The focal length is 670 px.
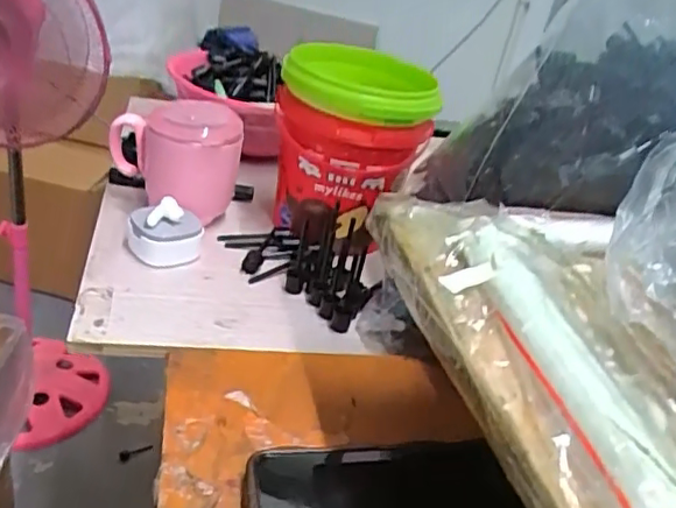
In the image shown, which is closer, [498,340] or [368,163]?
[498,340]

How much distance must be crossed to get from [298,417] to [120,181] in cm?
32.5

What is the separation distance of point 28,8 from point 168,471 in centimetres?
82.9

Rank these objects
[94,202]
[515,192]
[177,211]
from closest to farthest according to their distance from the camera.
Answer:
[515,192] < [177,211] < [94,202]

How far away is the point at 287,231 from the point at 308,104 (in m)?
0.118

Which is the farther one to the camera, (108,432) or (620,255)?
(108,432)

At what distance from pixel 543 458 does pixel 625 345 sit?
0.090m

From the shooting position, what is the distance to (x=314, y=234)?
0.568 metres

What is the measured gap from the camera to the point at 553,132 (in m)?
0.410

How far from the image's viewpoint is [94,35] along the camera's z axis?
3.038ft

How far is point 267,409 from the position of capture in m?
0.406

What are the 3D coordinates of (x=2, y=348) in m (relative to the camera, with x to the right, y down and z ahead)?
(-0.415, 0.118, 0.825)

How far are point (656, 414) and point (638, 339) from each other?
0.221 feet

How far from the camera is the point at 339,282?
537 millimetres

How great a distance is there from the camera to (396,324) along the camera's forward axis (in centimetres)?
48.0

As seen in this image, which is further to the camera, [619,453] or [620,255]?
[620,255]

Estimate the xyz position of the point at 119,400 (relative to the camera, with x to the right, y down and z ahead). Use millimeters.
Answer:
(-451, 302, 1374)

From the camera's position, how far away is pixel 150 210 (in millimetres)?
532

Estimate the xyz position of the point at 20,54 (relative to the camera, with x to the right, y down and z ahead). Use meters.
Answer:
(-0.474, -0.298, 0.993)

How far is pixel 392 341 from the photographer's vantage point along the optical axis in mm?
488

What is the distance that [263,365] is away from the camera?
446mm

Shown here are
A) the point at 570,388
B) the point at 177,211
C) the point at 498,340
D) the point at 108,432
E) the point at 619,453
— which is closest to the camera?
the point at 619,453

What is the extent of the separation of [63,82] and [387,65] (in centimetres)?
67.6
